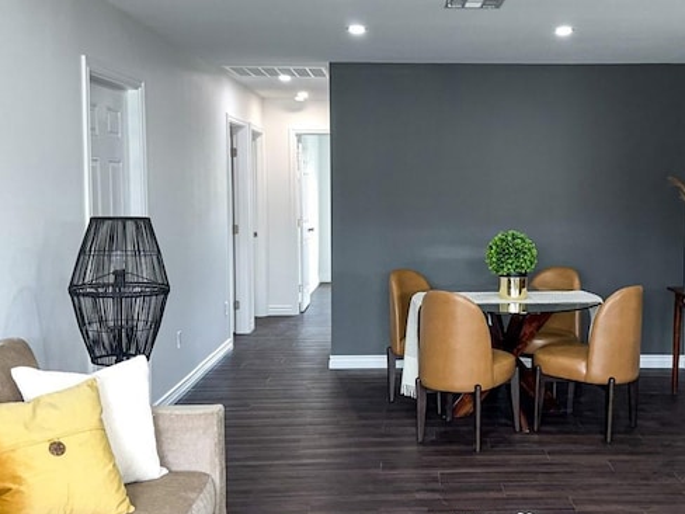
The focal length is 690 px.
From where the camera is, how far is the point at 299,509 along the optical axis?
10.4ft

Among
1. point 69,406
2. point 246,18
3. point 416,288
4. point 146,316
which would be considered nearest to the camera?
point 69,406

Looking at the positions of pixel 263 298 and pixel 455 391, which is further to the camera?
pixel 263 298

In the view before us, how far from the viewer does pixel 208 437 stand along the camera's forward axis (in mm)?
2476

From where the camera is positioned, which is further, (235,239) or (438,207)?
(235,239)

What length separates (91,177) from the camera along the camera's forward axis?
3537mm

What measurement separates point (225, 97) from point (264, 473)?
3581 mm

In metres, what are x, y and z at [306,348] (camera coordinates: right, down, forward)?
(-0.33, 0.83, 6.35)

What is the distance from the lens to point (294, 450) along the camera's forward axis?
3.88 meters

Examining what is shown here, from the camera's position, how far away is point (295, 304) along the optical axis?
8.12 m

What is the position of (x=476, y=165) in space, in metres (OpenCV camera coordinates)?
(1.07, -0.73, 5.49)

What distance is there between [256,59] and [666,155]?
10.7ft

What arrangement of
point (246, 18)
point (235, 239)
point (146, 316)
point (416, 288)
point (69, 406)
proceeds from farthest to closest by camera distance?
point (235, 239) → point (416, 288) → point (246, 18) → point (146, 316) → point (69, 406)

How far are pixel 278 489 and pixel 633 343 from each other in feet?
7.00

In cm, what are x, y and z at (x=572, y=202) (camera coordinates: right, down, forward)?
(182, -43, 549)

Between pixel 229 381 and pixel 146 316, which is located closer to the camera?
pixel 146 316

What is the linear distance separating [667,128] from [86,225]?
4.41 m

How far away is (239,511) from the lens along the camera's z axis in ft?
10.3

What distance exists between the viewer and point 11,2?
2.69 metres

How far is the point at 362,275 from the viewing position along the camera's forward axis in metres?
5.57

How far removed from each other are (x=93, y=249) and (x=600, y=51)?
3.76 meters

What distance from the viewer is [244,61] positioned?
5240mm

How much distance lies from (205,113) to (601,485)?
12.5 feet
